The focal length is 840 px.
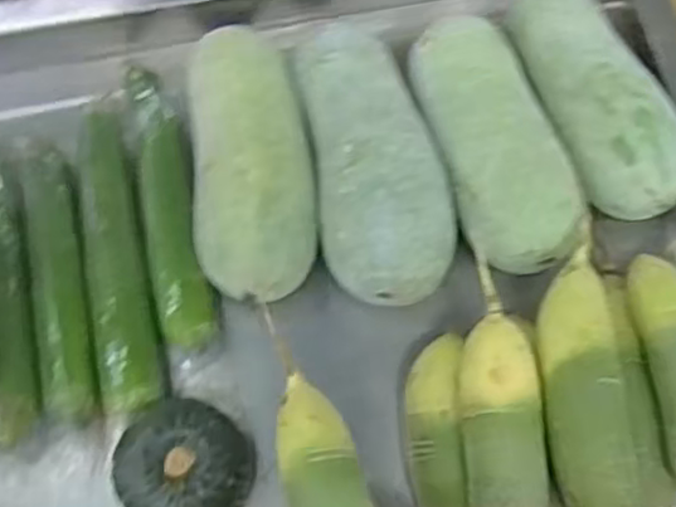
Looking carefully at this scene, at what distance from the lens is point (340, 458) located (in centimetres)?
58.6

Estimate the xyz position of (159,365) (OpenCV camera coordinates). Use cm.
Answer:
(-14.7, 9.2, 69.1)

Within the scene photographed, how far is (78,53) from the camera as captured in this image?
85.1 cm

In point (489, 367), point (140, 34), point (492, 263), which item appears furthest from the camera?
point (140, 34)

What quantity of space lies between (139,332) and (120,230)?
0.10 m

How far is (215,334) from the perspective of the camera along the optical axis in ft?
2.33

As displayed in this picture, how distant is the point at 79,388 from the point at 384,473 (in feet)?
0.88

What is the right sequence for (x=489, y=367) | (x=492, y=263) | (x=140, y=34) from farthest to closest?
(x=140, y=34) > (x=492, y=263) > (x=489, y=367)

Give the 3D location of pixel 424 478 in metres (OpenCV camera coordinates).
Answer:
(0.067, 0.174, 0.647)

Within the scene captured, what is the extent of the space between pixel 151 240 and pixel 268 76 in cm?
17.5

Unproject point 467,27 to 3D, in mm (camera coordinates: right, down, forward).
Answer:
(116, -203, 744)

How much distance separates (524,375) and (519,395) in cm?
1.6

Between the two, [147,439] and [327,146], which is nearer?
[147,439]

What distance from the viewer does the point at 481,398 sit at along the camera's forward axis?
0.61 meters

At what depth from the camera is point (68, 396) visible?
67.8 centimetres

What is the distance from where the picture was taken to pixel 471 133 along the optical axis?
0.69m

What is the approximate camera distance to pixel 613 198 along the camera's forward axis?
2.290ft

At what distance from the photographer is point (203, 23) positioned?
2.838 ft

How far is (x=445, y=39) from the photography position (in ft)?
2.43

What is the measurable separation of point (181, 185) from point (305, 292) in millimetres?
145

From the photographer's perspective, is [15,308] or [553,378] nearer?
[553,378]

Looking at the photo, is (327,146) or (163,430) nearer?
(163,430)

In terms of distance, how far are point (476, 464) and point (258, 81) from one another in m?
0.36
